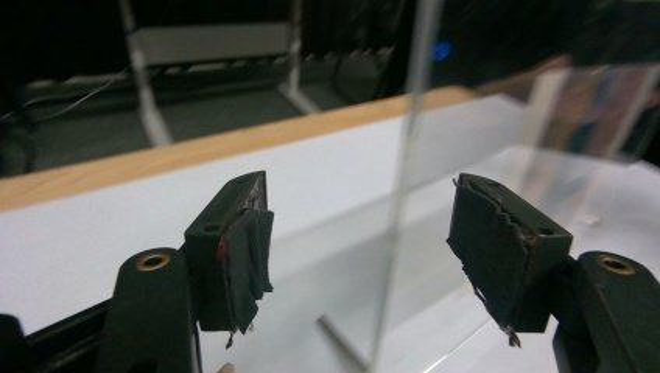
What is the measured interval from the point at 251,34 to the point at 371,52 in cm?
117.8

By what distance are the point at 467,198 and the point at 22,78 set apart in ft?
7.486

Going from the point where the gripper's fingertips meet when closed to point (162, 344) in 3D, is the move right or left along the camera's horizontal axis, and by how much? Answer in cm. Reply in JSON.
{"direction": "left", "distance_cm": 3.4}

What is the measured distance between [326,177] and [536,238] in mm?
316

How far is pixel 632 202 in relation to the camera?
0.418 m

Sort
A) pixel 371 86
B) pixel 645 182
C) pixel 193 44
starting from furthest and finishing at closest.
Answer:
1. pixel 371 86
2. pixel 193 44
3. pixel 645 182

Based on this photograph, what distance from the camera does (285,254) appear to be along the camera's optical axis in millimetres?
291

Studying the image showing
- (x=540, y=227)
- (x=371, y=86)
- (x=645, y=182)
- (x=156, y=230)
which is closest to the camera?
(x=540, y=227)

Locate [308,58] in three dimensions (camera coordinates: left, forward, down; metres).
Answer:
(0.154, 2.458, -0.938)

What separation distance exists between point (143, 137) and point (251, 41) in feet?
2.360

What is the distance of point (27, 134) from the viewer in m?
1.406

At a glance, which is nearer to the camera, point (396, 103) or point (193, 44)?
point (396, 103)

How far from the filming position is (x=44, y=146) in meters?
1.366

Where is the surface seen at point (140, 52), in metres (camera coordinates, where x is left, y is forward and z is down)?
(0.834, 1.478, -0.595)

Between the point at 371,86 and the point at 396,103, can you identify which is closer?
the point at 396,103

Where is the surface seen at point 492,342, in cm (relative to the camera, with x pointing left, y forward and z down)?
(-12.1, 24.9, 11.6)

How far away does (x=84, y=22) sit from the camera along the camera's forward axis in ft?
5.493

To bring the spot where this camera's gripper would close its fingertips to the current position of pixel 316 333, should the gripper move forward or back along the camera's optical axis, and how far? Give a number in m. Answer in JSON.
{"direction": "forward", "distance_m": 0.125}

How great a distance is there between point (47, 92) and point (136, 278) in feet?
7.064

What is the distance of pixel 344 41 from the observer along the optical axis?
8.042ft

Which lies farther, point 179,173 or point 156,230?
point 179,173

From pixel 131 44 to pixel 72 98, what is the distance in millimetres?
506

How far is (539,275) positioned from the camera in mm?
71

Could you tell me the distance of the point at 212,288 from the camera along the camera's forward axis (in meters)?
0.073

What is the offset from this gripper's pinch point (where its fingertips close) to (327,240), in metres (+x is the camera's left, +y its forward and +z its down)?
(0.012, 0.196, 0.041)

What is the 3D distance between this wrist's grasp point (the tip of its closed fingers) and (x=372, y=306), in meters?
0.172

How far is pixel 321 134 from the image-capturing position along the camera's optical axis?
0.491 m
